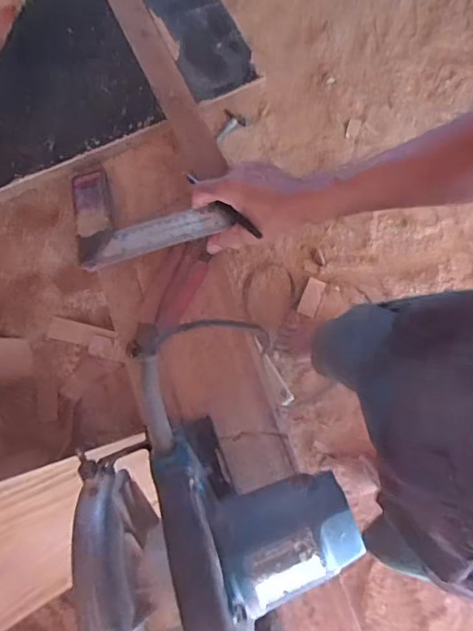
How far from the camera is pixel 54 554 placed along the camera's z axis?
2.630 feet

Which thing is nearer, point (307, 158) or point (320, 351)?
point (320, 351)

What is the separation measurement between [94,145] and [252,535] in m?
0.441

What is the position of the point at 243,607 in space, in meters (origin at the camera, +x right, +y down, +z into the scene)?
(0.008, 0.232, 0.413)

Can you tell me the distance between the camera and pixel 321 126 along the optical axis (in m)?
1.319

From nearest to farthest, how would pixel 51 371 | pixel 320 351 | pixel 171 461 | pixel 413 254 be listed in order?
pixel 171 461
pixel 320 351
pixel 51 371
pixel 413 254

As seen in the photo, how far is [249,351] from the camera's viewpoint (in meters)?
0.562

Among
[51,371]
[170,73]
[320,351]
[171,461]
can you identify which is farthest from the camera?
[51,371]

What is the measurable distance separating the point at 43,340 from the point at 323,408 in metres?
0.725

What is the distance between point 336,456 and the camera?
124.8 centimetres

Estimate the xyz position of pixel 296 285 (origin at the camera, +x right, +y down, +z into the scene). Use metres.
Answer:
(0.168, -0.087, 1.282)

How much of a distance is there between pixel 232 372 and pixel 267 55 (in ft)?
3.895

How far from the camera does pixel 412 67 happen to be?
1325 mm

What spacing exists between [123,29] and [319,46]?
978mm

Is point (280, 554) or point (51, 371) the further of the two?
point (51, 371)

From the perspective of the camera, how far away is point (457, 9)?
1.342 meters

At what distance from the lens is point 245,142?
1.305 metres

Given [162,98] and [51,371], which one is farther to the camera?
[51,371]

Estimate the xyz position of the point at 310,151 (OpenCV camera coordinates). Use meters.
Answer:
(0.221, -0.492, 1.321)

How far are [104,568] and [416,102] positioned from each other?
4.492 feet

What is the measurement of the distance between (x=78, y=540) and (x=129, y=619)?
6.9 cm

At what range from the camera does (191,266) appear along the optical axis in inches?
21.87

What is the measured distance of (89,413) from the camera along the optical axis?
1.177 m
